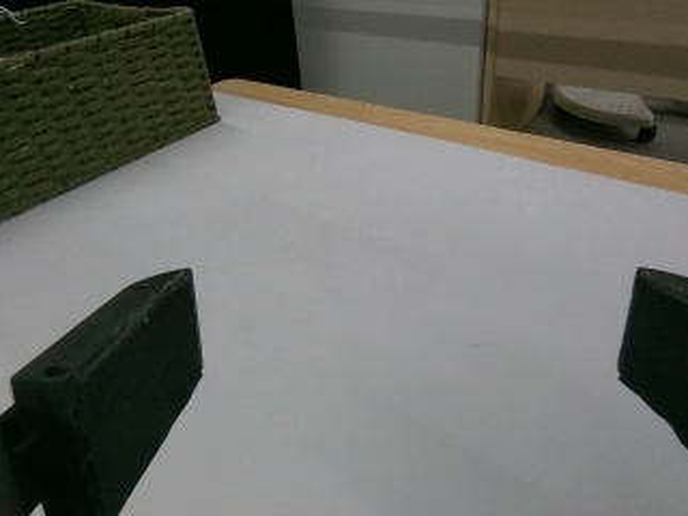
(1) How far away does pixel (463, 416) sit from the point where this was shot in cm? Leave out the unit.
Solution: 22.3
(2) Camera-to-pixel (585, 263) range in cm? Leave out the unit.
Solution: 29.7
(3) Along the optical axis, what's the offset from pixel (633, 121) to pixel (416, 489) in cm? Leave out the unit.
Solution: -138.1
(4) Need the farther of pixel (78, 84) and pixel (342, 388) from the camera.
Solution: pixel (78, 84)
